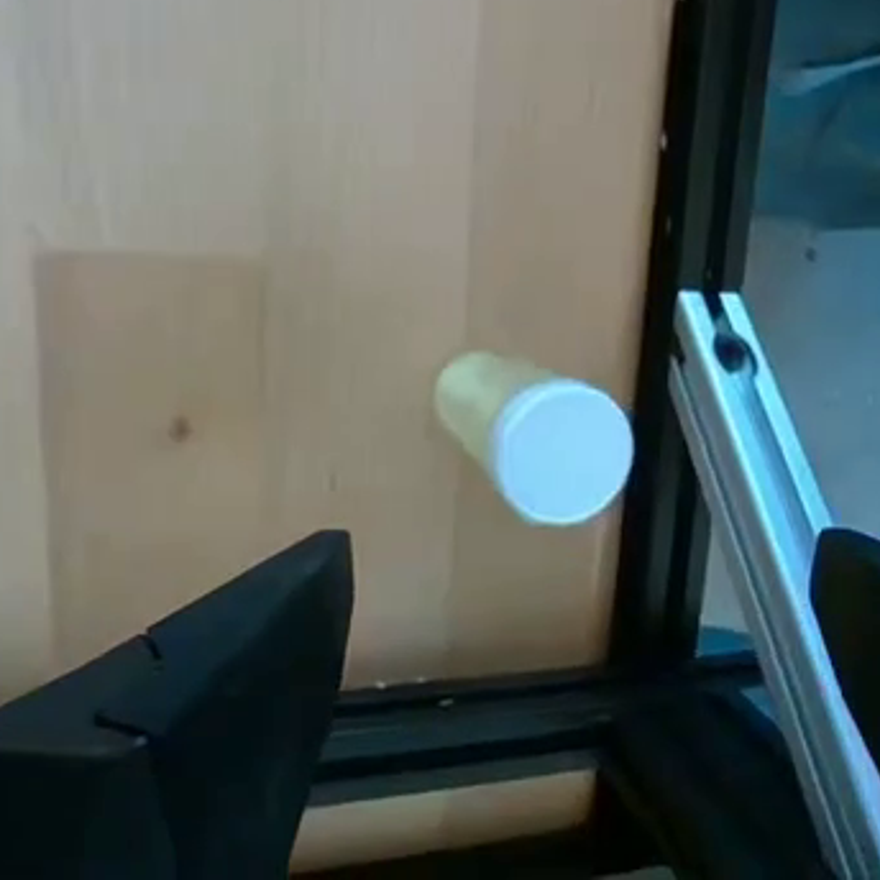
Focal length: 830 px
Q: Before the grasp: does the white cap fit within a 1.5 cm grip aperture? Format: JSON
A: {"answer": false}
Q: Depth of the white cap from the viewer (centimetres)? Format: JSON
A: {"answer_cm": 15.2}
